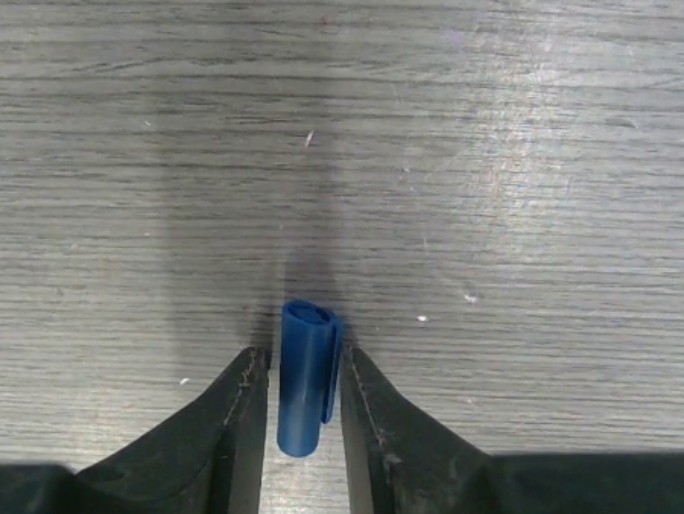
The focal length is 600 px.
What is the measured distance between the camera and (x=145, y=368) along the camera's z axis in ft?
0.490

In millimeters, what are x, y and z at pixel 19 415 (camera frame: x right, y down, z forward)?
(-88, 43, 155)

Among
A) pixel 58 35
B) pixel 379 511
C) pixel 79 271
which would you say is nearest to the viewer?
pixel 379 511

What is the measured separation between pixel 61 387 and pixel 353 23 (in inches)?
4.51

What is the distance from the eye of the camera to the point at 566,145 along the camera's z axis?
129 millimetres

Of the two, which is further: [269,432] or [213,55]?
[269,432]

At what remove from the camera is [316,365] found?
0.141 meters

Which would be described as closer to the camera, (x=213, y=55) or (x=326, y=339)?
(x=213, y=55)

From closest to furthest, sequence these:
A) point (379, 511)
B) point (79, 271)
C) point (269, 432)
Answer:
point (379, 511), point (79, 271), point (269, 432)

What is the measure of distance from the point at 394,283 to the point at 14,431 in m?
0.112

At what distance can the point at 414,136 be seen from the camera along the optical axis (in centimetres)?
12.7

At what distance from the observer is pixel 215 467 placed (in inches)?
2.96

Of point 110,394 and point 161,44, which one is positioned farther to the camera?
point 110,394

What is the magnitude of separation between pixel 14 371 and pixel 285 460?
7.6 cm

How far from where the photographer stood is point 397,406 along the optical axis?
10.1 cm

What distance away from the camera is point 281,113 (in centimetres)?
12.4

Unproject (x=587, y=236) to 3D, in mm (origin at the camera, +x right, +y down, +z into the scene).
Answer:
(55, -4, 138)

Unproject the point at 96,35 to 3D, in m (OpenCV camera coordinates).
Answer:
(-0.048, -0.043, 0.116)

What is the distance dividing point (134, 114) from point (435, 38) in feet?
0.205

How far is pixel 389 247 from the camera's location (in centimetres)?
13.7

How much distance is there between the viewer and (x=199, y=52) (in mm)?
118

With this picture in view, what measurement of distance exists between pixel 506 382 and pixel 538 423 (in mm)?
17
